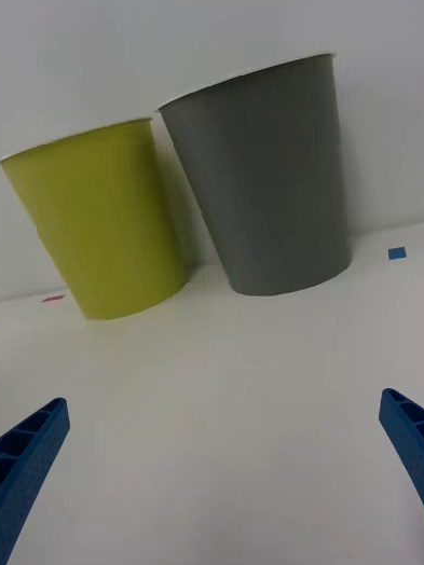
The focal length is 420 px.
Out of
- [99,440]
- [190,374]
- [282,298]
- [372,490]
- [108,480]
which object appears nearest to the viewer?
[372,490]

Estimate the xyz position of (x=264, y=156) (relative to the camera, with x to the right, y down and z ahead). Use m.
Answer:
(0.052, -0.124, 0.415)

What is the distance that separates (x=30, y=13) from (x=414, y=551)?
0.724 meters

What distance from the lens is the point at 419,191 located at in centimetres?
55.6

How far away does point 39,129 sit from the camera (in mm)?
663

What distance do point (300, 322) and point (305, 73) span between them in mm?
235

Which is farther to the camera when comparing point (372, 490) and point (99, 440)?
point (99, 440)

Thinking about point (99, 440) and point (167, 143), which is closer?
point (99, 440)

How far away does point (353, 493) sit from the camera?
21.3 centimetres

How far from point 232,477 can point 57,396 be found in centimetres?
22.5

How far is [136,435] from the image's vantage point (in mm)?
314

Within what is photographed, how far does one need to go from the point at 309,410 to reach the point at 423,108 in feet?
1.409

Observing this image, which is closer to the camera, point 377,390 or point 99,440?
point 377,390

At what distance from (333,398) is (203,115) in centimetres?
28.6

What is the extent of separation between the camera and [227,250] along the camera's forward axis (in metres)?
0.493

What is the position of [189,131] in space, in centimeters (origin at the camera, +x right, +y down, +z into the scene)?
(-2.3, -15.4, 43.0)

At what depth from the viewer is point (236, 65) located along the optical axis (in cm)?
54.9

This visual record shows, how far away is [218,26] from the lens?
53.5cm

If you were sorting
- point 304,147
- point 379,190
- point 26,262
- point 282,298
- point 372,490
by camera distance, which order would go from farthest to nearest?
point 26,262, point 379,190, point 282,298, point 304,147, point 372,490

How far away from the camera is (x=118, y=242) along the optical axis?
20.76 inches

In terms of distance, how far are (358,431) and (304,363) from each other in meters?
0.089

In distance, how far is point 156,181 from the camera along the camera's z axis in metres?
0.556

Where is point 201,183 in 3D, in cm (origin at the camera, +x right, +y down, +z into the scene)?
(-1.2, -10.8, 46.3)
